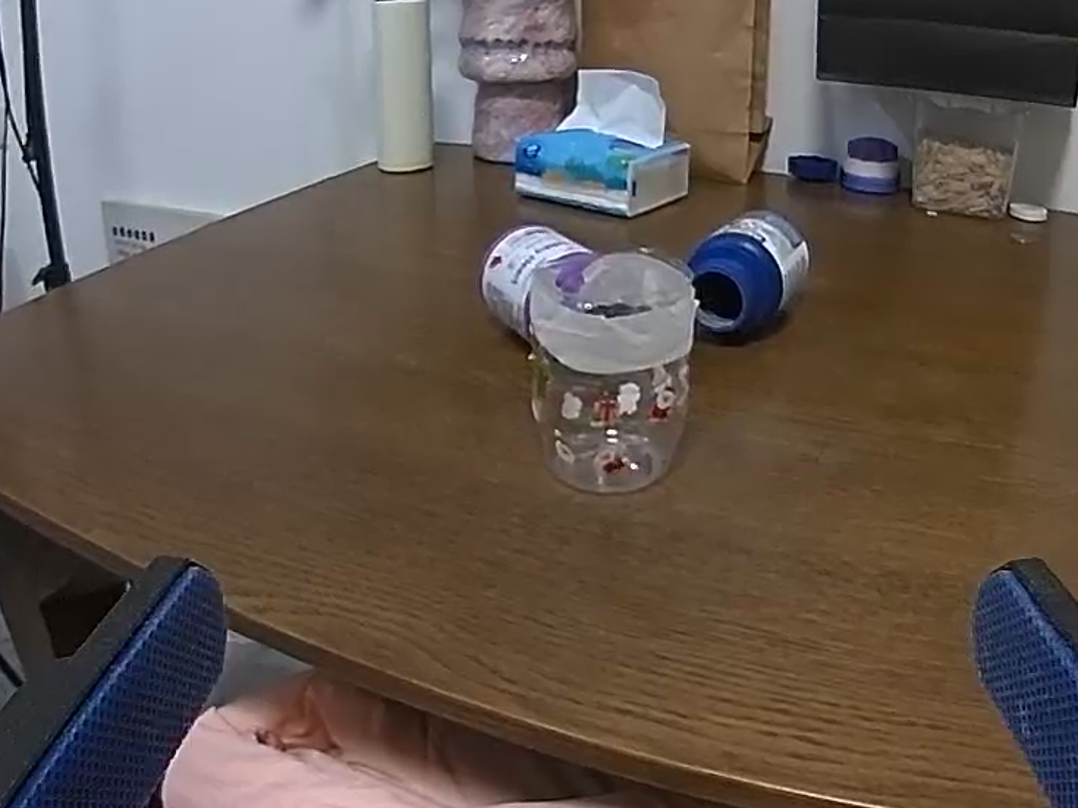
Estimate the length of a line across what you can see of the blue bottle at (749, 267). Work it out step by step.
Real span ≈ 7.2 cm
Edges: (741, 215), (759, 330)
Apparent span = √((759 - 741)² + (330 - 215)²) = 116 px
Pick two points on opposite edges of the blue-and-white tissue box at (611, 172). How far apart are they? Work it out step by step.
Real span ≈ 16.2 cm
Edges: (515, 159), (686, 183)
Apparent span = √((686 - 515)² + (183 - 159)²) = 173 px
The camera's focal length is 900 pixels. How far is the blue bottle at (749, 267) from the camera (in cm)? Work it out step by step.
Depth = focal length · real span / apparent span = 900 · 7.2 / 116 = 55.9 cm
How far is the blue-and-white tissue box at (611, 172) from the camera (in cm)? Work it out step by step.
Depth = focal length · real span / apparent span = 900 · 16.2 / 173 = 84.3 cm
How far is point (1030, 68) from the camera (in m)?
0.720
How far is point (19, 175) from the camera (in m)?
1.562
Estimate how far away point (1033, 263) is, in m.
0.707
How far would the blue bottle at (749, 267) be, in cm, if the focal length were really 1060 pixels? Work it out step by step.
Depth = focal length · real span / apparent span = 1060 · 7.2 / 116 = 65.8 cm
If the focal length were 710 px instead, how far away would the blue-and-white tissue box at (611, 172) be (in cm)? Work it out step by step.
Depth = focal length · real span / apparent span = 710 · 16.2 / 173 = 66.5 cm
